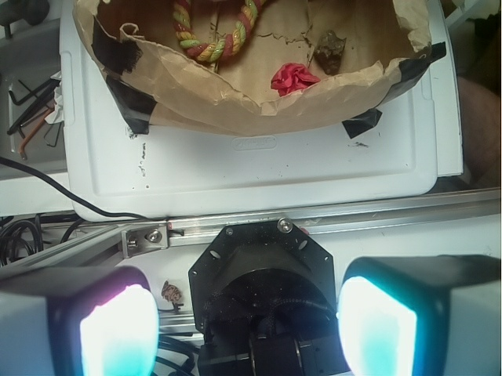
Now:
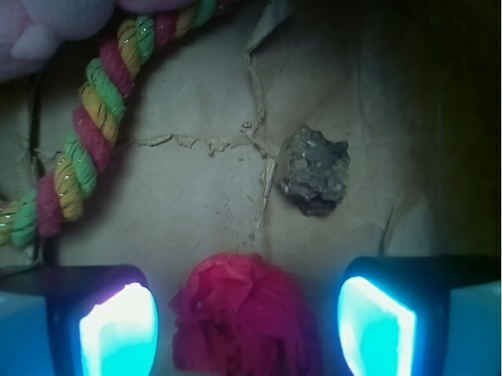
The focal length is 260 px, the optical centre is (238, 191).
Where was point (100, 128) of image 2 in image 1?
[249, 21]
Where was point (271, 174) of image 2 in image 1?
[312, 52]
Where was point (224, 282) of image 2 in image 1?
[292, 69]
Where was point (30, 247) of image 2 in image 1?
[214, 64]
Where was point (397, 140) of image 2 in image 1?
[370, 42]
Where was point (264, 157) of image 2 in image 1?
[310, 46]
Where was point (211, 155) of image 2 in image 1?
[286, 43]
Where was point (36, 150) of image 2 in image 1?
[216, 31]
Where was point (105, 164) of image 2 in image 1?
[248, 35]
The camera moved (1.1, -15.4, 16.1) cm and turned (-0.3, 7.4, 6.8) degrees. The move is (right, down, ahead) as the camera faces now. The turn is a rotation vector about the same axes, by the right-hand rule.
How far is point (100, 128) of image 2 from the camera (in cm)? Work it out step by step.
In image 1: (249, 21)
Lens distortion: too large to triangulate
Depth: about 10.0 cm
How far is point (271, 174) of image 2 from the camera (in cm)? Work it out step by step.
In image 1: (312, 52)
Lens distortion: small
Without the rotation = (312, 52) rotated by (0.3, -7.4, -6.8) degrees = (261, 48)
Disparity in y = 48 - 174 = -126 px
Pixels from centre = 48 - 191 = -143 px
Depth = (focal length * move down - pixels from centre * move ahead) / disparity = (260 * (-15.4) - (-143) * 16.1) / (-126) = (-4004 - (-2302.3)) / (-126) = -1701.7 / (-126) = 13.5 cm
